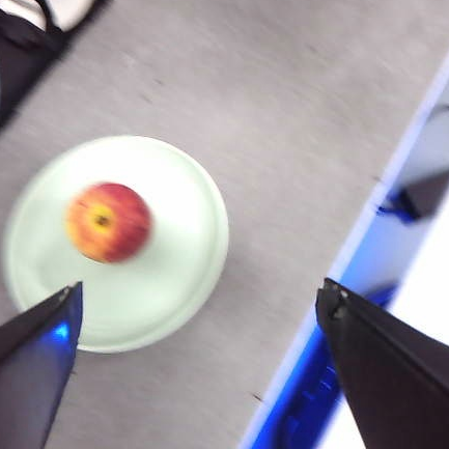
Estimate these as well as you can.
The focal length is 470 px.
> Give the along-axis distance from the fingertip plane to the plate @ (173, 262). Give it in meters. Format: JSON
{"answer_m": 0.268}
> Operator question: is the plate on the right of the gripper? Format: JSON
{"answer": false}
